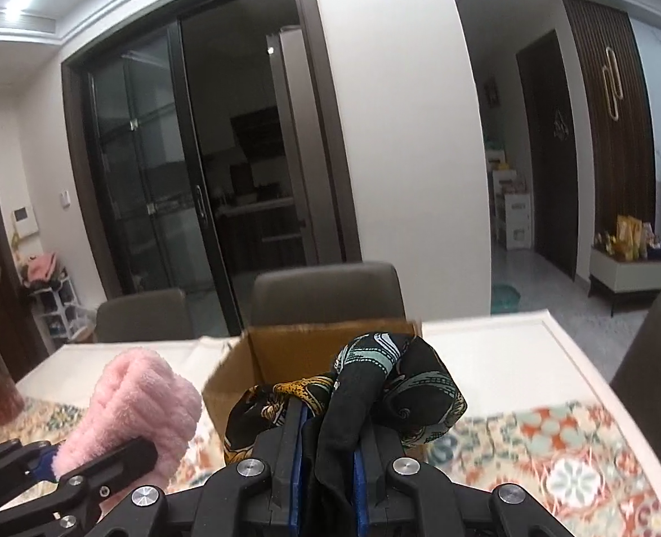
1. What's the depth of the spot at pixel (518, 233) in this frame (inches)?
About 130.3 inches from the camera.
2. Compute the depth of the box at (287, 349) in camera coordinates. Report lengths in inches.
Roughly 18.1 inches.
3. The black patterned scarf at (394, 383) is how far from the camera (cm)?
It's 10.8 centimetres away.
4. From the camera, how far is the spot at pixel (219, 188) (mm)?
I'd say 3862 millimetres.
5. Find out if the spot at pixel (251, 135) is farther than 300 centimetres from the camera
Yes.
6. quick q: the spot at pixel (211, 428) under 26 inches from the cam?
Yes.
